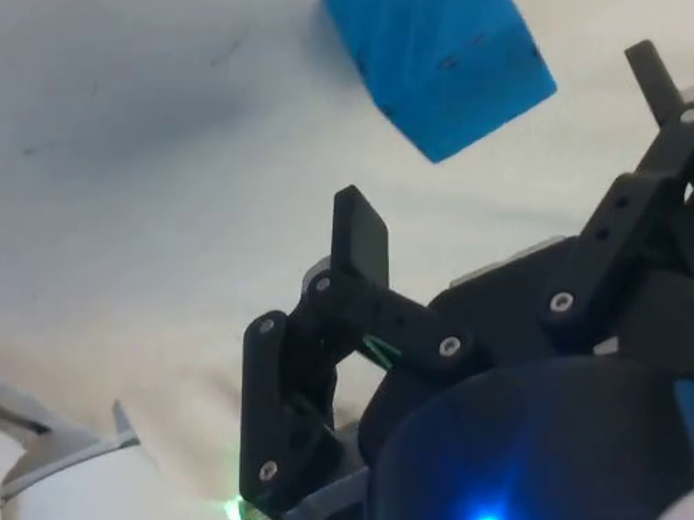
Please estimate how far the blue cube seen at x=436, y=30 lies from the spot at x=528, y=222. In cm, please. Approx. 25.2 centimeters.
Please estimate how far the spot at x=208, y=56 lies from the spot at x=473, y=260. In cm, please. Approx. 26.4 centimeters.
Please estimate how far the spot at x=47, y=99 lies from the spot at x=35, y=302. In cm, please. Approx. 12.2 centimeters.
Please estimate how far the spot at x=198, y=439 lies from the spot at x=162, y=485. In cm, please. Approx. 3.3 centimeters.
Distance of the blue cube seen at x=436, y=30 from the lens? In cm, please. Approx. 24.4 centimeters.
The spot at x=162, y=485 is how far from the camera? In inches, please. Approx. 19.2 inches.
